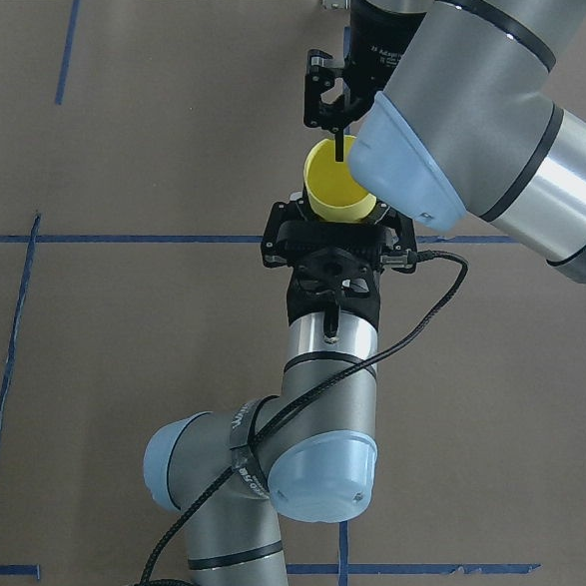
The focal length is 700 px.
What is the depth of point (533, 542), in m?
0.768
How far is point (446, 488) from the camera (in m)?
0.789
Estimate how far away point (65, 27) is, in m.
1.020
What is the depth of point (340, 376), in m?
0.523
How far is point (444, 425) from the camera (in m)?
0.815
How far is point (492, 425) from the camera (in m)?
0.816
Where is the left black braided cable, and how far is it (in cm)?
(157, 539), 76.4 cm
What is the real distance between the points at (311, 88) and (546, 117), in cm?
23.7
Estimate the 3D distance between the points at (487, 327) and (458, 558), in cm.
27.3
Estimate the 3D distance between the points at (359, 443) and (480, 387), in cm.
35.6
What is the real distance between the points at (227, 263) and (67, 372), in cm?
23.2
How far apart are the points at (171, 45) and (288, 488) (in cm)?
77.5
